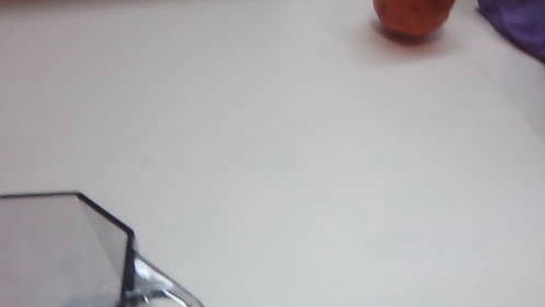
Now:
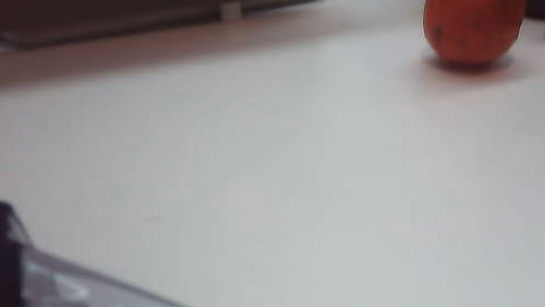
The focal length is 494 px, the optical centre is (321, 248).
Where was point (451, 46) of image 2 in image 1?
[393, 21]
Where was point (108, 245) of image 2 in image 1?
[118, 183]
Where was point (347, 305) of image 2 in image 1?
[291, 242]
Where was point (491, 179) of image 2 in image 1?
[402, 151]
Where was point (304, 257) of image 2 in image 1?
[264, 205]
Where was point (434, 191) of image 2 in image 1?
[360, 158]
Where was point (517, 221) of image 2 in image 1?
[413, 188]
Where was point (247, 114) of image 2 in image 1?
[219, 66]
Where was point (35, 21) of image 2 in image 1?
out of view
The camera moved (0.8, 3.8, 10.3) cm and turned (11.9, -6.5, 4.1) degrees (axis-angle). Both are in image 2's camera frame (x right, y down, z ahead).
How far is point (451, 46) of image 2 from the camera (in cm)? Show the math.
Match in image 1: (393, 21)
Lens distortion: small
With the camera's turn undone = (393, 21) rotated by (-11.9, 6.5, -4.1) degrees = (432, 127)
Shift in y = 127 - 46 = 81 px
Pixels from centre = 127 - 248 = -121 px
Depth = (focal length × move down - pixels from centre × move ahead) / shift = (494 × 3.8 - (-121) × 10.3) / 81 = (1877.2 - (-1246.3)) / 81 = 3123.5 / 81 = 38.6 cm
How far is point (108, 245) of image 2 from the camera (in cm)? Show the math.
Match in image 1: (118, 183)
Lens distortion: small
With the camera's turn undone = (118, 183) rotated by (-11.9, 6.5, -4.1) degrees = (181, 299)
Shift in x = 181 - 108 = 73 px
Pixels from centre = 181 - 321 = -140 px
Depth = (focal length × move right - pixels from centre × move ahead) / shift = (494 × 0.8 - (-140) × 10.3) / 73 = (395.2 - (-1442)) / 73 = 1837.2 / 73 = 25.2 cm
